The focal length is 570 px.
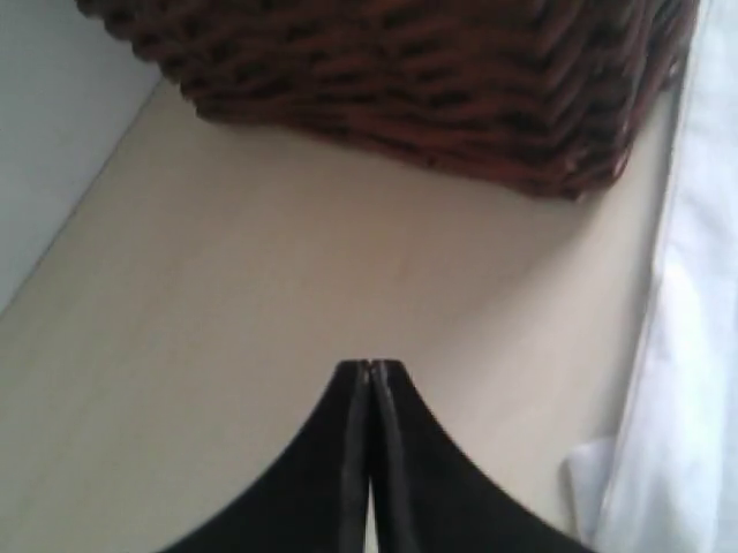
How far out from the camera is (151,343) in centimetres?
28.9

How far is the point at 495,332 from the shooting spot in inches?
8.62

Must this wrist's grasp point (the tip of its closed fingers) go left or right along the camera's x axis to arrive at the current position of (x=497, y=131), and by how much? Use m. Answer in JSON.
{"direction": "right", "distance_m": 0.040}

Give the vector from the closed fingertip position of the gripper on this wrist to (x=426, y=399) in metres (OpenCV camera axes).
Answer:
(0.021, 0.026, 0.101)

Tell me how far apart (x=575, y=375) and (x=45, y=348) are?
280mm

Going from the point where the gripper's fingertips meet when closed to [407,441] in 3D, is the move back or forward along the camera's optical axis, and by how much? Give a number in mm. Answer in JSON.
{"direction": "back", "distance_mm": 36}

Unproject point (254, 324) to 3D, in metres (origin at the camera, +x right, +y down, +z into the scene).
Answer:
(-0.053, 0.035, 0.268)

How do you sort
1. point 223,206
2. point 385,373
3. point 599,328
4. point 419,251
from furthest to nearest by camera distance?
point 223,206, point 419,251, point 599,328, point 385,373

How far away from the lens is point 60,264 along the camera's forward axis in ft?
1.128

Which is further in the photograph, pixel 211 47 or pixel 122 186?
pixel 122 186

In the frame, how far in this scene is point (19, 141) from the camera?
12.74 inches

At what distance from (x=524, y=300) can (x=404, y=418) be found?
140 mm

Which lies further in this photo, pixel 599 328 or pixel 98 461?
pixel 98 461

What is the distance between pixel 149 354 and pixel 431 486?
0.809 feet

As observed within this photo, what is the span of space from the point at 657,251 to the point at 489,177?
0.224 ft

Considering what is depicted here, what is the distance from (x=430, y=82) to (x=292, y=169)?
0.459 feet

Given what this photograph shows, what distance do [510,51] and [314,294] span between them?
150 mm

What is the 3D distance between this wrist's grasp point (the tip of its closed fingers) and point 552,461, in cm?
10.5

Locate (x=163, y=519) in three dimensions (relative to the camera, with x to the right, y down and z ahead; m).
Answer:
(-0.088, 0.116, 0.248)

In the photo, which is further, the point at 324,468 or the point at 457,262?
the point at 457,262

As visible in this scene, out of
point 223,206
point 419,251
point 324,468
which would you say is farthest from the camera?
point 223,206

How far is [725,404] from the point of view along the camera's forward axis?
0.180 metres

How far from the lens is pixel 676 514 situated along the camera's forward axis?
17.5 cm

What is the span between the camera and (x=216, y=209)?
307 mm

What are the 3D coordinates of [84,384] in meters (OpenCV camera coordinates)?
(-0.147, 0.069, 0.297)

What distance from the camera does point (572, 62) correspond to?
0.147m

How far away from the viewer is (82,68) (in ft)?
1.098
